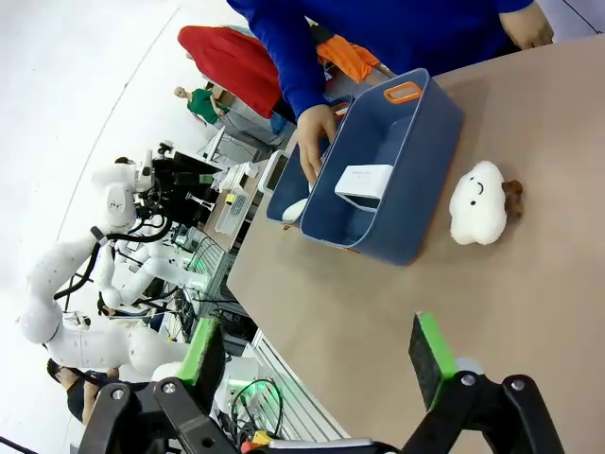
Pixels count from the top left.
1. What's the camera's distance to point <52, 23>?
Maybe 2.93 metres.
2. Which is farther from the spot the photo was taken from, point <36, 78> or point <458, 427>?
Point <36, 78> is further away.
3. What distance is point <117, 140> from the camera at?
I'd estimate 3.49 metres.
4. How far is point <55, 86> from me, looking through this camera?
Estimated at 3.06 metres.
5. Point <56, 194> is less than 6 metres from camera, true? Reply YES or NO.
YES
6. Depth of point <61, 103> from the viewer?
Looks like 3.11 metres.
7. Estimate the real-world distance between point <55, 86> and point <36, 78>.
Estimated: 0.31 metres.
